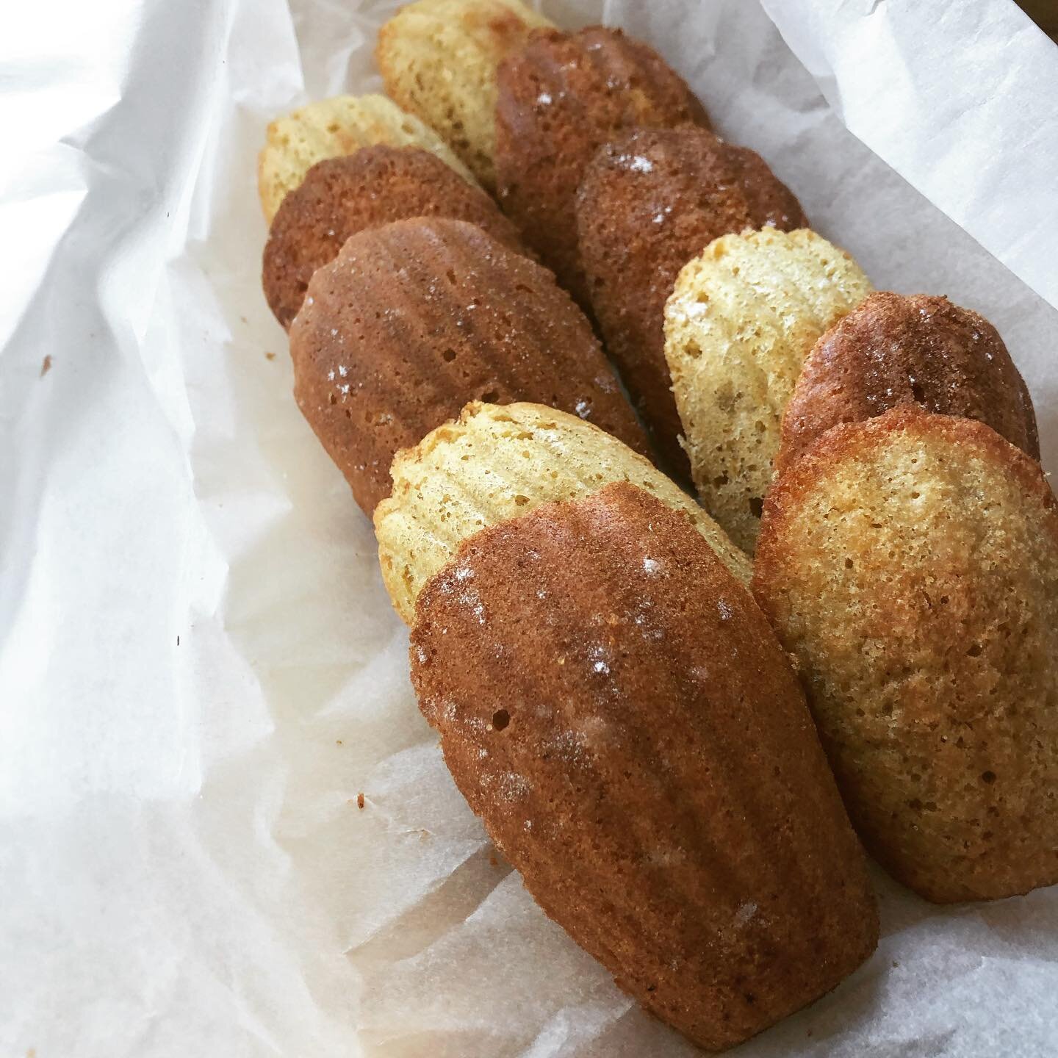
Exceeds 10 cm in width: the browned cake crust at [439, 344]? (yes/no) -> no
